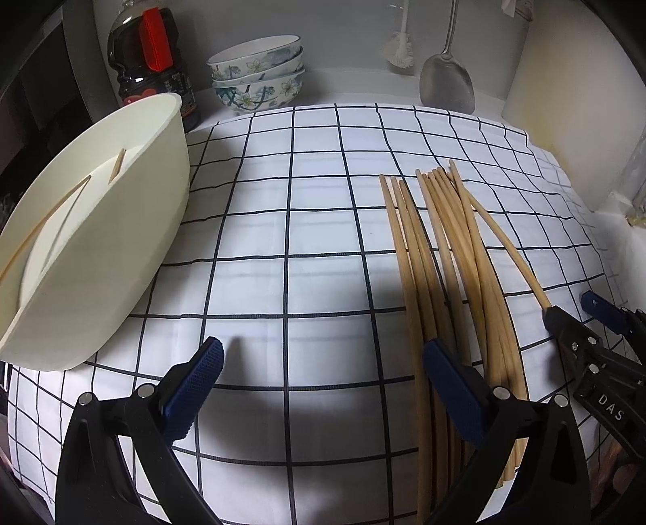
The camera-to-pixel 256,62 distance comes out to 7 in.
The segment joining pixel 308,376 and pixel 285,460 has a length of 2 in.
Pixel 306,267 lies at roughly 6 in from the camera.
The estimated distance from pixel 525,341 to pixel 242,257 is 8 in.
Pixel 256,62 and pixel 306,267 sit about 9 in from each other.
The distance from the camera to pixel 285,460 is 4 in.
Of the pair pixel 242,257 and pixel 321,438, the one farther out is pixel 242,257.
